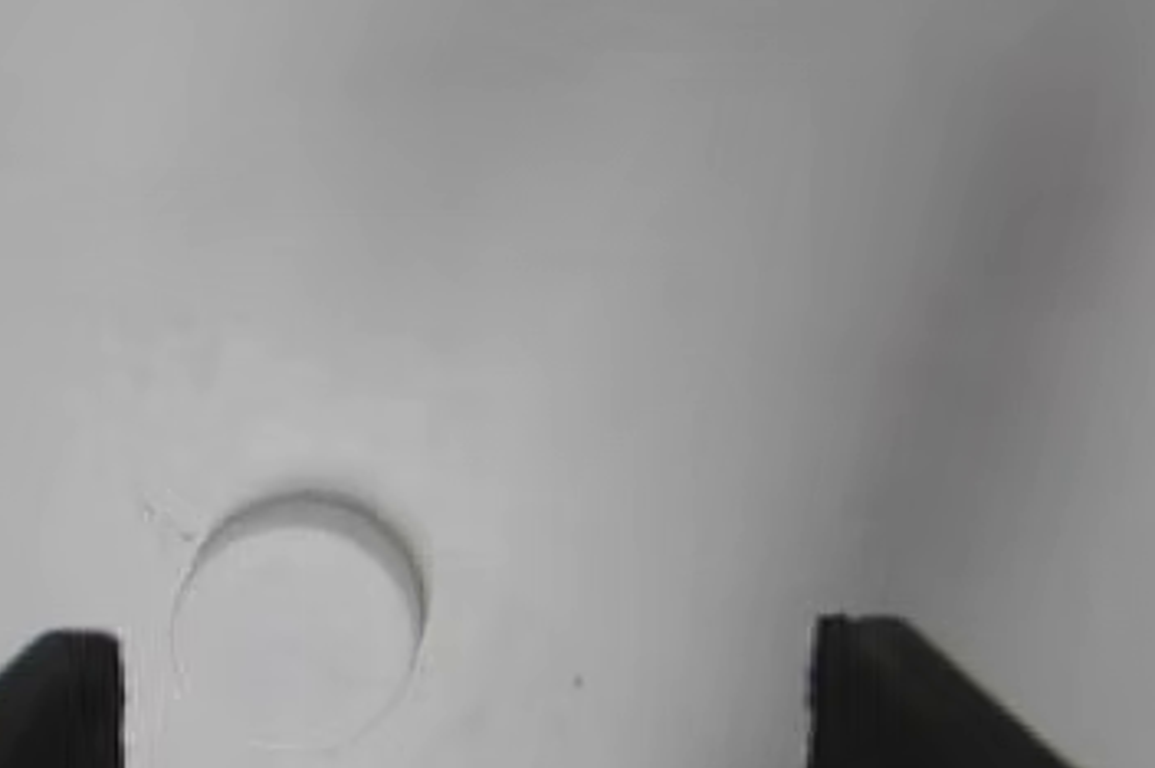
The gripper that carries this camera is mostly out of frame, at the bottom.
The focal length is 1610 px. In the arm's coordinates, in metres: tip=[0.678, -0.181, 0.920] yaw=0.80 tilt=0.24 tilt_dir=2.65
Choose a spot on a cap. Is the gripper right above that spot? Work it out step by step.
Cap: pixel (300, 618)
Going straight down, the gripper lands at: (515, 407)
Error right in the picture ≈ -0.034 m
Error up in the picture ≈ -0.035 m
Picture right, in the arm's axes = (cos(yaw), sin(yaw)) = (cos(0.80), sin(0.80)) = (0.697, 0.717)
Picture up, in the arm's axes = (-sin(yaw), cos(yaw)) = (-0.717, 0.697)
Move = error right · picture right + error up · picture up = -0.034 · (0.697, 0.717) + (-0.035) · (-0.717, 0.697) = (0.001, -0.049) m
Target = tip + move = (0.678, -0.181) + (0.001, -0.049) = (0.679, -0.230) m
Length of the move = √(0.001² + (-0.049)²) = 0.049 m
Lined up (within 0.02 m)? 0.049 ≥ 0.02, so no
